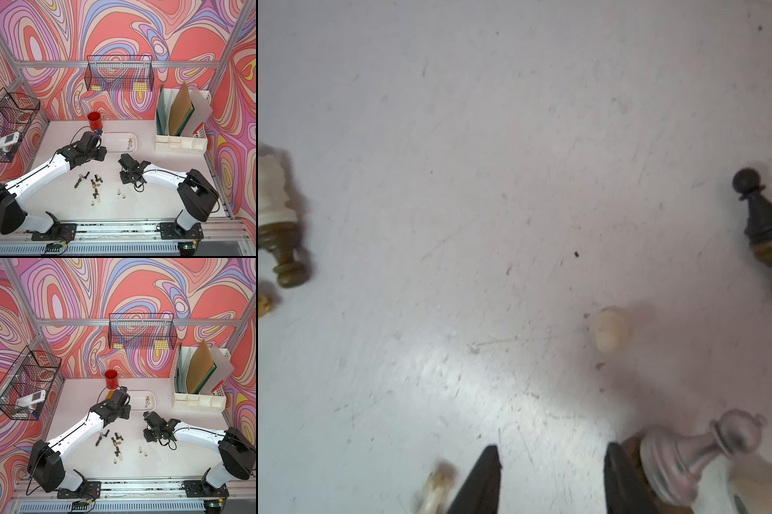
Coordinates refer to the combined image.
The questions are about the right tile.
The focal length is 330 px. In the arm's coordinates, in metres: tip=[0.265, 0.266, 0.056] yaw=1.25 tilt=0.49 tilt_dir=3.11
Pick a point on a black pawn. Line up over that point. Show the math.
Black pawn: at (767, 233)
Spot straight below the gripper: (573, 398)
Error right in the picture ≈ 0.069 m
Error up in the picture ≈ 0.064 m
Picture right, in the arm's axes = (cos(yaw), sin(yaw)) = (cos(1.25), sin(1.25)) = (0.315, 0.949)
Picture up, in the arm's axes = (-sin(yaw), cos(yaw)) = (-0.949, 0.315)
Move = error right × picture right + error up × picture up = 0.069 × (0.315, 0.949) + 0.064 × (-0.949, 0.315) = (-0.039, 0.086) m
Target = tip + move = (0.265, 0.266) + (-0.039, 0.086) = (0.226, 0.352) m
Length of the move = √((-0.039)² + 0.086²) = 0.094 m
Lined up to begin with (within 0.02 m)? 0.094 ≥ 0.02, so no
